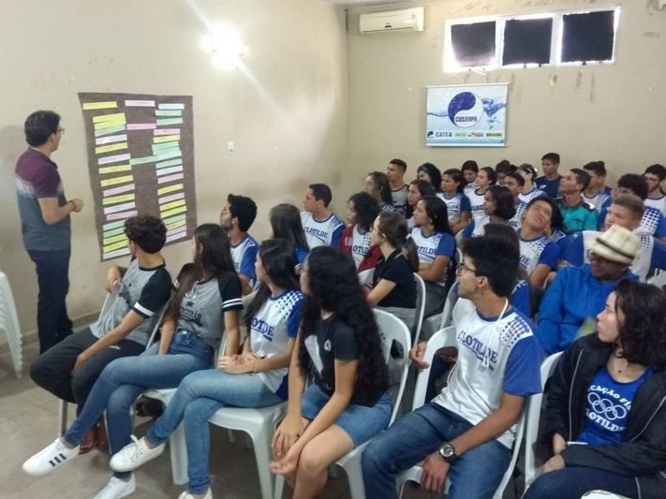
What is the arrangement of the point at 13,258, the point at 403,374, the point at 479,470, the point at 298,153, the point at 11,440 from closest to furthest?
the point at 479,470 → the point at 403,374 → the point at 11,440 → the point at 13,258 → the point at 298,153

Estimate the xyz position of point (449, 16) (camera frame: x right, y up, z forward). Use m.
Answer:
(1.29, 2.58, 6.21)

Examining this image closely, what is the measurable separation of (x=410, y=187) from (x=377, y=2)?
3094mm

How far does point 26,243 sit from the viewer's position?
10.1ft

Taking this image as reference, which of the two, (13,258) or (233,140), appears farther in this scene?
(233,140)

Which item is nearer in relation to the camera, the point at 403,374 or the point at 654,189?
the point at 403,374

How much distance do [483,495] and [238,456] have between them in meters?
1.16

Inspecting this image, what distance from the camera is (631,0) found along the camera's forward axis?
544 cm

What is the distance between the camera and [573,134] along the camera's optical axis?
589 centimetres

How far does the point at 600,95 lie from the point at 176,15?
13.7ft

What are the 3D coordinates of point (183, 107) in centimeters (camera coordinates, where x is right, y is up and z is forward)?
(-122, 116, 452)

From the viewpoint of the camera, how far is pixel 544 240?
3007 millimetres

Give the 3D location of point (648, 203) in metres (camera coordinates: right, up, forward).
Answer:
(2.53, 0.37, 4.53)

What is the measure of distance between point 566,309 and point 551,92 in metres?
4.38

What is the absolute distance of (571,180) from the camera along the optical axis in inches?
160

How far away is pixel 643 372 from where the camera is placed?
5.09ft

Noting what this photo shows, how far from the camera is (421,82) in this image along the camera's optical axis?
646cm

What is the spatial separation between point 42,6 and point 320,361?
298cm

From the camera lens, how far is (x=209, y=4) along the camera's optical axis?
463 cm

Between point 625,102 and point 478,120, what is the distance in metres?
1.44

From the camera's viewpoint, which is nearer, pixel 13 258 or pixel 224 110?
pixel 13 258

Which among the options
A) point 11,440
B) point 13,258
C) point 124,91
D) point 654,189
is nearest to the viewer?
point 11,440

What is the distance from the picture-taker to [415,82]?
21.3 ft
